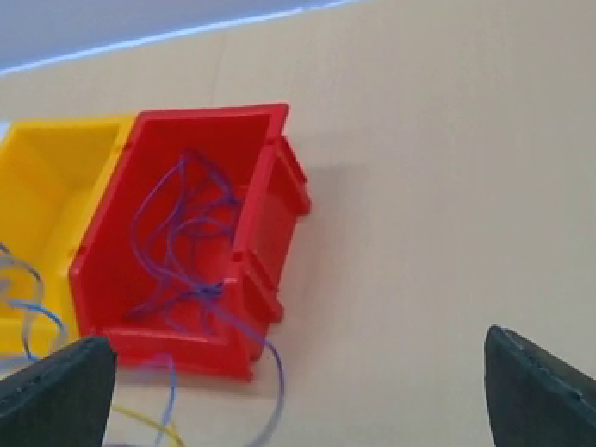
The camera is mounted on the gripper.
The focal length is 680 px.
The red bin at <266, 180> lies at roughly 43.2 cm from the camera.
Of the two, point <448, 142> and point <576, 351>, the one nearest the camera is point <576, 351>.
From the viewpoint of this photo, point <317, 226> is 49.6 cm away.
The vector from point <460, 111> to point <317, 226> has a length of 14.1 cm.
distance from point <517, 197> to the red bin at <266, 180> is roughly 17.0 cm
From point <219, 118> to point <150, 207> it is 8.5 cm.
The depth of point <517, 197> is 45.5 cm.
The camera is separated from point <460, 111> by 51.6 cm.
